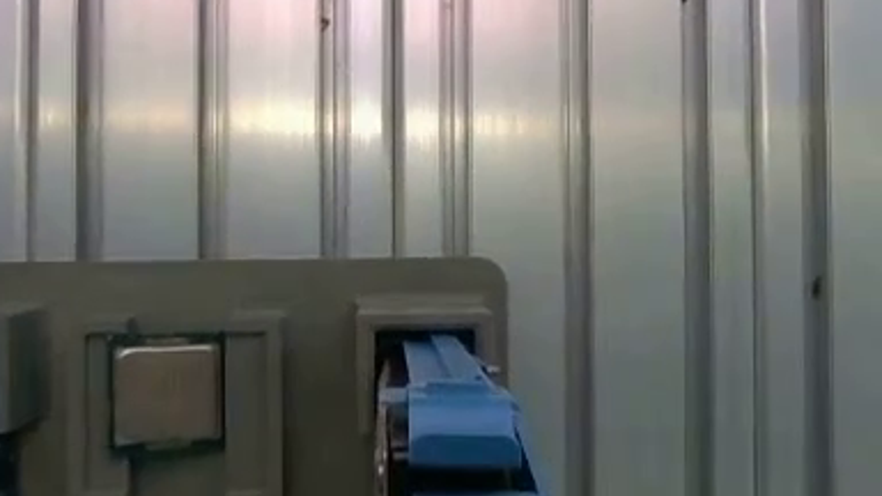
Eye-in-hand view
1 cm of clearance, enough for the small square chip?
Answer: No.
